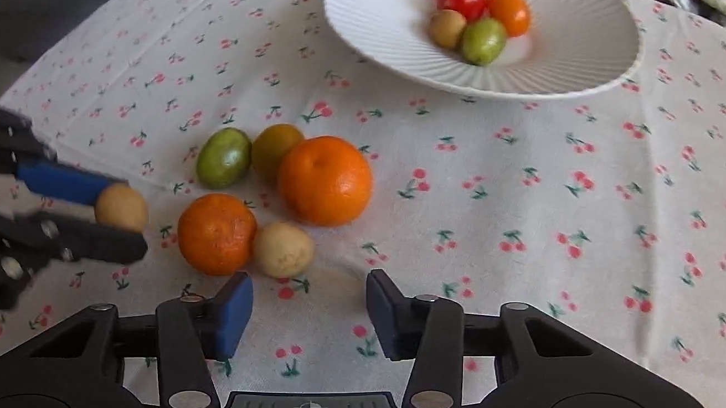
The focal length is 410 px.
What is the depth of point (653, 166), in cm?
17.2
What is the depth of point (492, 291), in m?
0.15
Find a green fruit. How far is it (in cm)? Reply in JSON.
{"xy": [223, 157], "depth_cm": 20.6}
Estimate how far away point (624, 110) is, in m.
0.20
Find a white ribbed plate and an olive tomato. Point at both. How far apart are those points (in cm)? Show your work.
White ribbed plate: at (588, 31), depth ≈ 21.6 cm
Olive tomato: at (276, 148), depth ≈ 20.4 cm
Offset across the image ≈ 21.7 cm
Depth offset = 21.6 - 20.4 = 1.2 cm
Total distance = √(offset across the image² + depth offset²) = √(21.7² + 1.2²) = 21.7 cm
